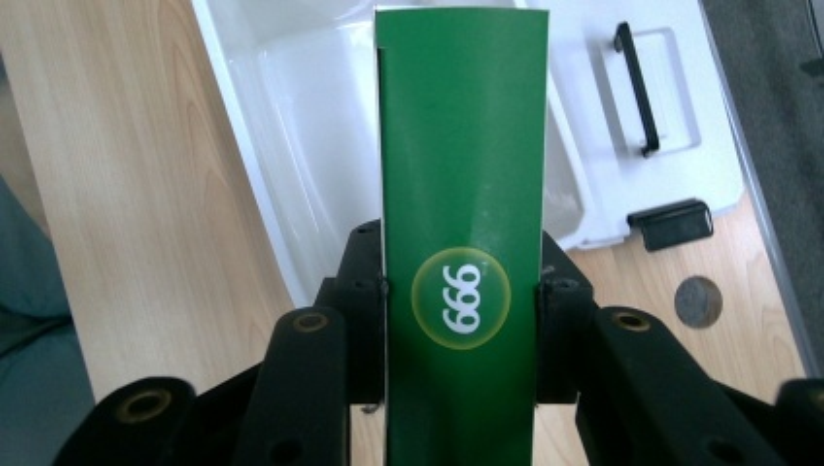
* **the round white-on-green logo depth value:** 3 inches
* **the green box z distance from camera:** 3 inches
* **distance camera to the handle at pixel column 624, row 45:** 13 inches
